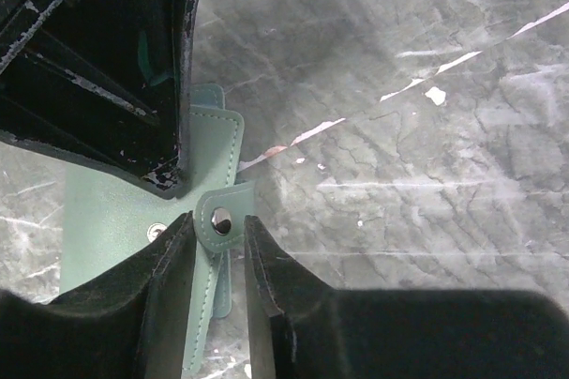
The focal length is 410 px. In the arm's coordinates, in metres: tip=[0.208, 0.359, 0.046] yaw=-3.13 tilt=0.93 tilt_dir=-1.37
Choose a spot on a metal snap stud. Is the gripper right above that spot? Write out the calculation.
Metal snap stud: at (221, 217)
Where the gripper would land: (223, 222)
Offset right in the image ≈ -0.001 m
Offset up in the image ≈ 0.002 m
Image right, in the arm's axes = (cos(yaw), sin(yaw)) = (cos(-3.13), sin(-3.13)) = (-1.000, -0.012)
Image up, in the arm's axes = (-sin(yaw), cos(yaw)) = (0.012, -1.000)
Move = offset right · image right + offset up · image up = -0.001 · (-1.000, -0.012) + 0.002 · (0.012, -1.000) = (0.001, -0.002) m
Goal = tip + move = (0.208, 0.359) + (0.001, -0.002) = (0.209, 0.357) m
Distance to move = √(0.001² + (-0.002)²) = 0.002 m
Lined up (within 0.02 m)? 0.002 < 0.02, so yes
